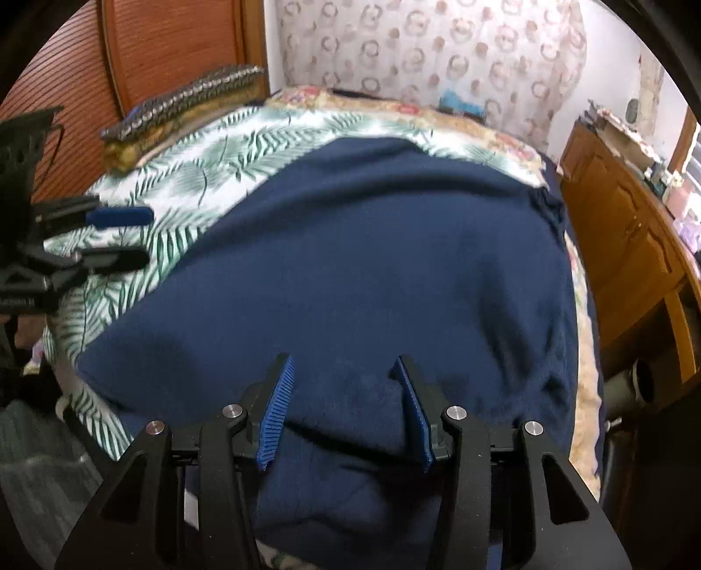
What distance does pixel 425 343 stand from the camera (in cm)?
12.7

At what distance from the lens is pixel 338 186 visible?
205 millimetres

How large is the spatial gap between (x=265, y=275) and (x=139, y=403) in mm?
111

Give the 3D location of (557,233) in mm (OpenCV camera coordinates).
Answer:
(194, -52, 183)

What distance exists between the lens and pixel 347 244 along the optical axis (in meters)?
0.183

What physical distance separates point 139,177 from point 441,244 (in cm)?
40.1

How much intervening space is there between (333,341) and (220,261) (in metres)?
0.102

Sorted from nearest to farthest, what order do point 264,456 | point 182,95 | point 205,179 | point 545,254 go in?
1. point 264,456
2. point 545,254
3. point 205,179
4. point 182,95

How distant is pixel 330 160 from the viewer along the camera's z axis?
0.243 meters

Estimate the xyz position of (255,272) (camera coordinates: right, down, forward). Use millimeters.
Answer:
(-57, -12, 170)

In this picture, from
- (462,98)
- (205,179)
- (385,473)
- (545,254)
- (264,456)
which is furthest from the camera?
(462,98)

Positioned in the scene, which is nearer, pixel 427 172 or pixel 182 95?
pixel 427 172

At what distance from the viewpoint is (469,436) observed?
0.062m

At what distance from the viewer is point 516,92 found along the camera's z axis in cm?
118.9

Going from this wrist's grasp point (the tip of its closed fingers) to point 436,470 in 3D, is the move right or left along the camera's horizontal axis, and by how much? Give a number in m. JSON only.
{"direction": "right", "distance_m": 0.025}

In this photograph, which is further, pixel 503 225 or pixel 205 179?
pixel 205 179

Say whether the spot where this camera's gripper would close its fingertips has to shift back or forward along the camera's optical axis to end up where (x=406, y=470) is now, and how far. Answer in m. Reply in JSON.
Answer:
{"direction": "back", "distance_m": 0.042}

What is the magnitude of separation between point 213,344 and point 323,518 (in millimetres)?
105

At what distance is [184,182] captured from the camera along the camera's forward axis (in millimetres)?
261

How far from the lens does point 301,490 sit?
0.083m

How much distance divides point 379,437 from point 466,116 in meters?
1.926

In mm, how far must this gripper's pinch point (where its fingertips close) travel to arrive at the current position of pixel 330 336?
16

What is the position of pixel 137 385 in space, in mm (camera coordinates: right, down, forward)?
(-107, 49, 104)

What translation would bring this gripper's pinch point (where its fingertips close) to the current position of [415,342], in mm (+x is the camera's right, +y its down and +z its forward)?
(33, -12, -3)

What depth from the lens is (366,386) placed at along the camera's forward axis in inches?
4.10

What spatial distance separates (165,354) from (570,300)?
0.284 metres

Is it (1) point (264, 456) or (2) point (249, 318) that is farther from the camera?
(2) point (249, 318)
